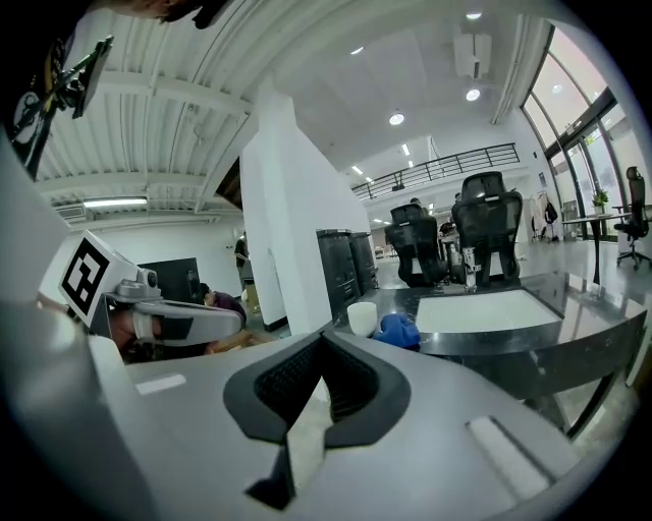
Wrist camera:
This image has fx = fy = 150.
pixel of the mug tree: not in view
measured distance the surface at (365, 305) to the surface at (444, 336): 0.22 meters
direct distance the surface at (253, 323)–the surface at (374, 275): 1.99 meters
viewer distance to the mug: 0.38 meters
